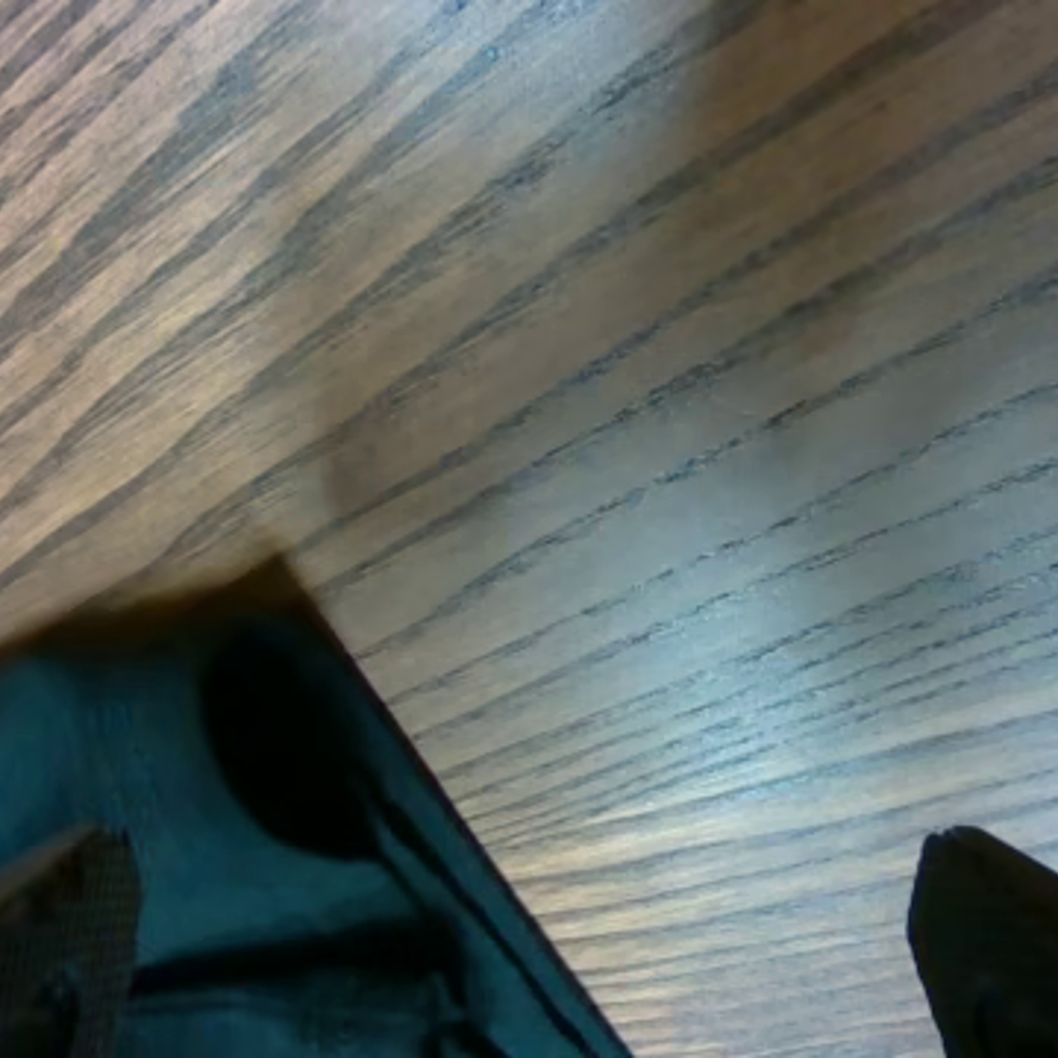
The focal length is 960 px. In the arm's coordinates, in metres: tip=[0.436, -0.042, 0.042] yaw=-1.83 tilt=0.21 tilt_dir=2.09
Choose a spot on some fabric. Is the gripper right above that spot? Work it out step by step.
Fabric: at (339, 936)
Going straight down, the gripper lands at: (574, 591)
Offset right in the image ≈ -0.038 m
Offset up in the image ≈ -0.073 m
Image right, in the arm's axes = (cos(yaw), sin(yaw)) = (cos(-1.83), sin(-1.83)) = (-0.256, -0.967)
Image up, in the arm's axes = (-sin(yaw), cos(yaw)) = (0.967, -0.256)
Move = offset right × image right + offset up × image up = -0.038 × (-0.256, -0.967) + (-0.073) × (0.967, -0.256) = (-0.061, 0.055) m
New position = tip + move = (0.436, -0.042) + (-0.061, 0.055) = (0.375, 0.013) m
Distance to move = √((-0.061)² + 0.055²) = 0.082 m
Lined up (within 0.02 m)? 0.082 ≥ 0.02, so no
